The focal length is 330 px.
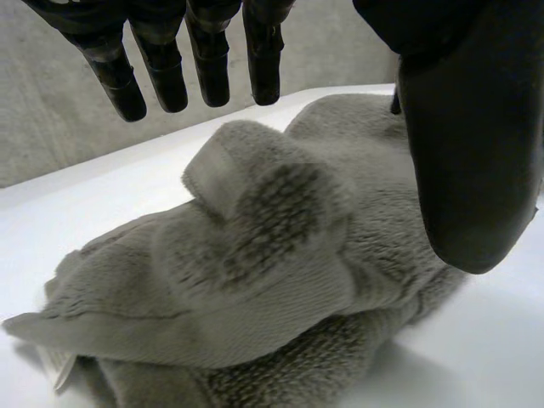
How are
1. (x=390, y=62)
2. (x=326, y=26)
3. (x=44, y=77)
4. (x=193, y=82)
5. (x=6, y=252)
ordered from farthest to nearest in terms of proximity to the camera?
1. (x=390, y=62)
2. (x=326, y=26)
3. (x=193, y=82)
4. (x=44, y=77)
5. (x=6, y=252)

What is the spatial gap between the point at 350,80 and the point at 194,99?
58.5 cm

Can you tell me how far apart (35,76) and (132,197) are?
1.138 feet

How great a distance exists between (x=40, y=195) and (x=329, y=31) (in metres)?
0.871

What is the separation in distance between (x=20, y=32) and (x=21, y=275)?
462 mm

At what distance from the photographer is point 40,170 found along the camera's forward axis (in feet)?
1.851

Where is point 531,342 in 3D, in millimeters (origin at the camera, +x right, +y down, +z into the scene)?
(122, 64, 156)

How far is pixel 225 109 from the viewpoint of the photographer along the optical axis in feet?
2.587

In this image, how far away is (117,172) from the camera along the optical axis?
0.483 meters

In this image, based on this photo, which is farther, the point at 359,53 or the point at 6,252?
the point at 359,53

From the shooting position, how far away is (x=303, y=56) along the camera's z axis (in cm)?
92.5

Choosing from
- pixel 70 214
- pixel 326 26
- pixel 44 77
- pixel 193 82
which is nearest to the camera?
pixel 70 214

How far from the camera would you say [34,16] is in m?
0.520

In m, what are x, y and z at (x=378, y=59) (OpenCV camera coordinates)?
(0.374, -0.520, 1.173)

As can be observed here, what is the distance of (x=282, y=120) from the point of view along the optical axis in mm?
634

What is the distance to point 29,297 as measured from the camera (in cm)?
22.1

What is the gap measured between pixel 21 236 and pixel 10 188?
0.906 feet

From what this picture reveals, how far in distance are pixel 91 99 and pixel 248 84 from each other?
1.195ft

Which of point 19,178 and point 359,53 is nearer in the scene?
point 19,178

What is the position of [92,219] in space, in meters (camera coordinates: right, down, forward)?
(-0.178, 0.013, 0.328)

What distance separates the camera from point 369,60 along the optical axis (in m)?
1.134

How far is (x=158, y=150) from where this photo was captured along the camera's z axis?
22.39 inches

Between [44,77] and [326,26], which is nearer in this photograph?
[44,77]
